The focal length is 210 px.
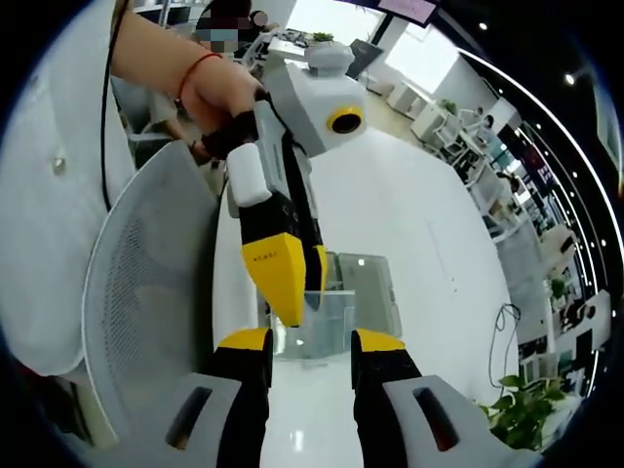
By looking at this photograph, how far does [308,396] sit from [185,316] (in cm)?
21.8

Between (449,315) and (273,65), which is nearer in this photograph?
(273,65)

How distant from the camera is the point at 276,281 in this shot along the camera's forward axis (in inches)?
4.12

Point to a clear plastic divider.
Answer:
[326, 327]

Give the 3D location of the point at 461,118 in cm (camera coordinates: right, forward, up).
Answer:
(291.5, 272.9, 234.2)

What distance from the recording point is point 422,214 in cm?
57.9

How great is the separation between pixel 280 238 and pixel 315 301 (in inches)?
1.99

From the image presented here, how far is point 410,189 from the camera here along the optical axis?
629 millimetres

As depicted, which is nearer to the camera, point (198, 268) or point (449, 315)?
point (198, 268)

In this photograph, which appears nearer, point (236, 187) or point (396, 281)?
point (236, 187)

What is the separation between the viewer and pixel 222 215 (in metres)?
0.35

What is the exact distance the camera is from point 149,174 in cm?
18.4

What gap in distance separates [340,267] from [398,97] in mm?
4824

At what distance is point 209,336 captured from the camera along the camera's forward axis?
0.26m

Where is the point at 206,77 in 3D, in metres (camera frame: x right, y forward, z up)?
(-0.084, 0.109, 0.127)

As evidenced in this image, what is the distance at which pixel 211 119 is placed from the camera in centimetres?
12.9

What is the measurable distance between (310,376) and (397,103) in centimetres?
498.0

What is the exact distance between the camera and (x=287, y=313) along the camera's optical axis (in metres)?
0.11
